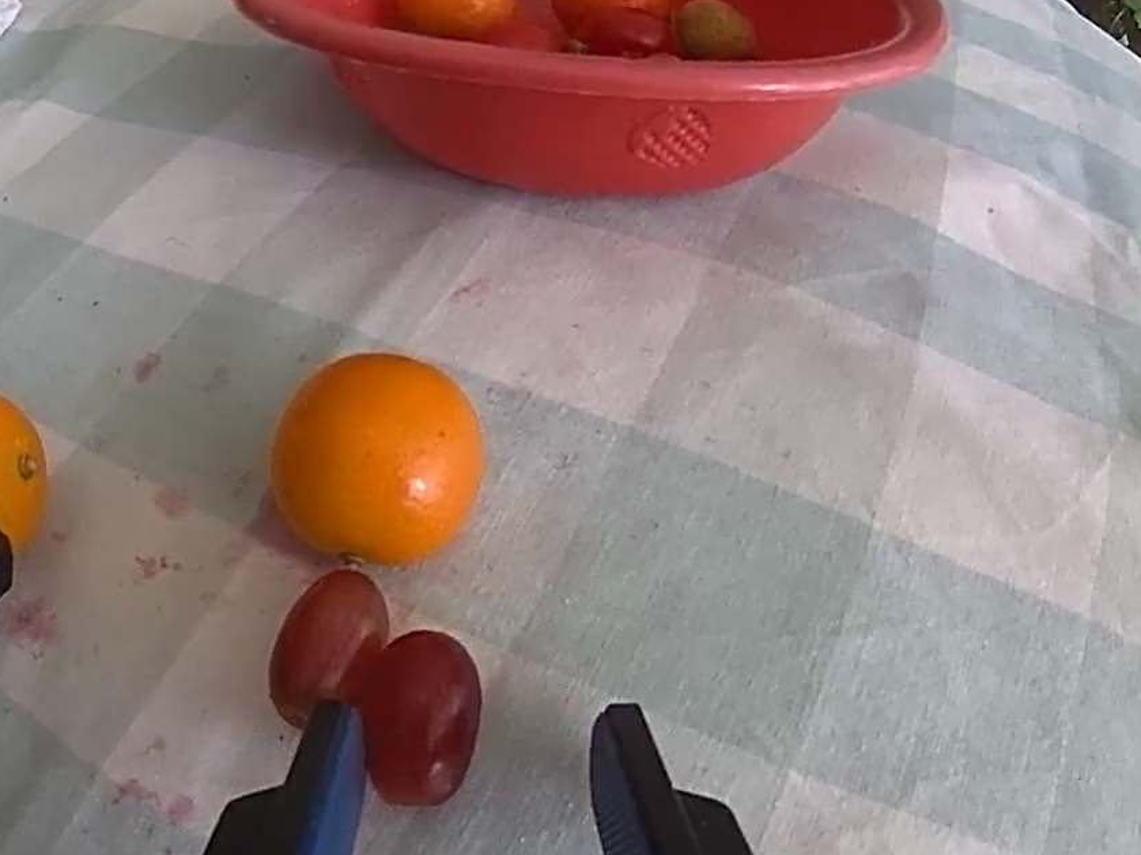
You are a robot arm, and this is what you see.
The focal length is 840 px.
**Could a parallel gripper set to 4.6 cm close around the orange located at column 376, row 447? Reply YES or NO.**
YES

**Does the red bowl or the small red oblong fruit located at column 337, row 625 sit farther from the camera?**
red bowl

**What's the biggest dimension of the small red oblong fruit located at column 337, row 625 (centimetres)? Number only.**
2.6

